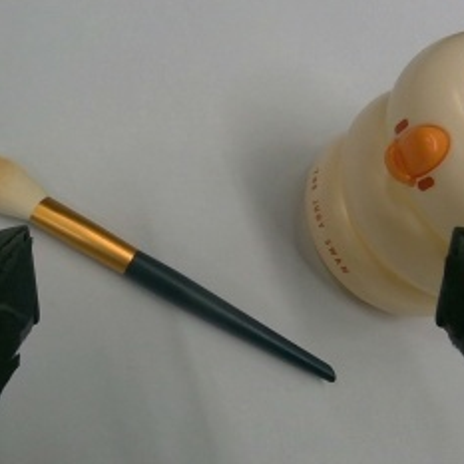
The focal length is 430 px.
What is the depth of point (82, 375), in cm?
17.3
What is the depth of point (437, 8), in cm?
33.5
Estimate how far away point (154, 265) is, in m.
0.186
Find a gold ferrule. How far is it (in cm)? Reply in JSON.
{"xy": [56, 218], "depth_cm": 18.3}
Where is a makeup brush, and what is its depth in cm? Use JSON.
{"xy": [0, 186], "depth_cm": 17.9}
